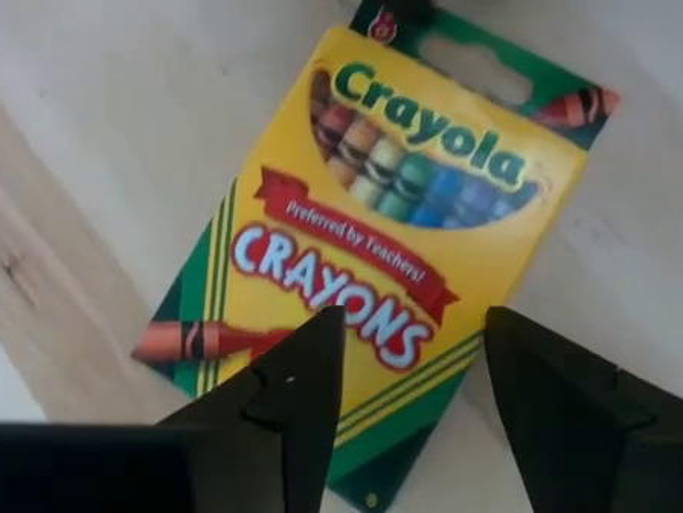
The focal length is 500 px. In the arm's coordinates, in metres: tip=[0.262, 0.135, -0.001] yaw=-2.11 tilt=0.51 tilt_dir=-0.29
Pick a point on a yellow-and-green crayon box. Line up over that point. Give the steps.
Yellow-and-green crayon box: at (391, 206)
Spot straight below the gripper: (418, 323)
Offset right in the picture ~ -0.006 m
Offset up in the picture ~ 0.027 m
Picture right, in the arm's axes = (cos(yaw), sin(yaw)) = (cos(-2.11), sin(-2.11)) = (-0.513, -0.858)
Picture up, in the arm's axes = (-sin(yaw), cos(yaw)) = (0.858, -0.513)
Move = offset right * picture right + offset up * picture up = -0.006 * (-0.513, -0.858) + 0.027 * (0.858, -0.513) = (0.026, -0.009) m
Target = tip + move = (0.262, 0.135) + (0.026, -0.009) = (0.288, 0.126) m
Length of the move = sqrt(0.026**2 + (-0.009)**2) = 0.028 m
Already lined up (within 0.02 m)? 0.028 >= 0.02, so no
